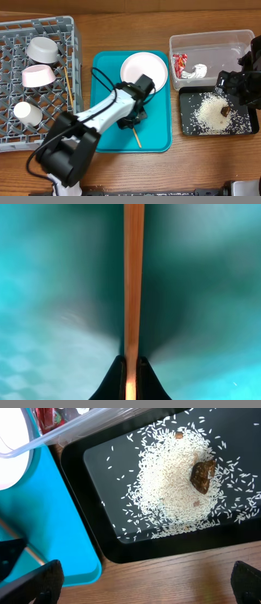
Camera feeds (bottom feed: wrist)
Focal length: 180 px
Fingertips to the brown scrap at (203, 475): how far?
15.9 cm
